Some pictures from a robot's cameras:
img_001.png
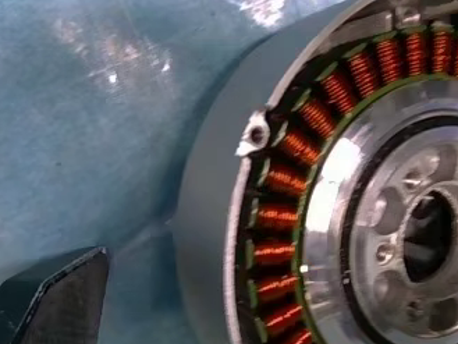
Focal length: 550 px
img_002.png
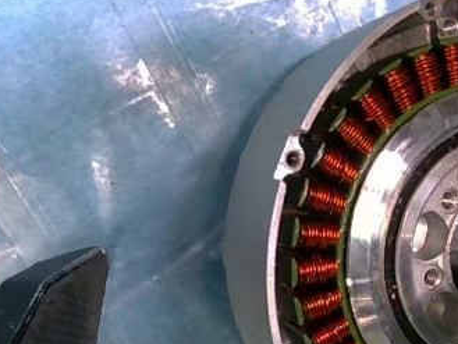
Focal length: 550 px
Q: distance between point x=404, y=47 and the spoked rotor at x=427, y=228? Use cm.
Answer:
About 3.4 centimetres.
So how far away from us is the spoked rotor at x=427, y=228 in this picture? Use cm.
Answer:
About 9.8 centimetres.
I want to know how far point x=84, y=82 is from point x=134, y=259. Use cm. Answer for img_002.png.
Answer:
About 3.7 centimetres.
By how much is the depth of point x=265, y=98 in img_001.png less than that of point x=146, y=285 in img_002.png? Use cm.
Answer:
3.0 centimetres.
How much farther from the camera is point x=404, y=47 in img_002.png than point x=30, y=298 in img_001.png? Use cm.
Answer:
3.5 centimetres.
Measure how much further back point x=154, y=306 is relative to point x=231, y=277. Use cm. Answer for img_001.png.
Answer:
About 2.6 centimetres.
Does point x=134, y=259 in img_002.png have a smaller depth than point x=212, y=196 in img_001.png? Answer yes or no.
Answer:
No.
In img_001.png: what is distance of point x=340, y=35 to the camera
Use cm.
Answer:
About 10.3 centimetres.
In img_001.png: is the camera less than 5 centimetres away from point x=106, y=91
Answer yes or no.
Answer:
No.
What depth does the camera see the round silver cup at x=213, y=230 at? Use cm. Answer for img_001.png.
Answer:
About 8.9 centimetres.
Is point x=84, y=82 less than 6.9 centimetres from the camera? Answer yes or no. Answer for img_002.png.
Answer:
No.
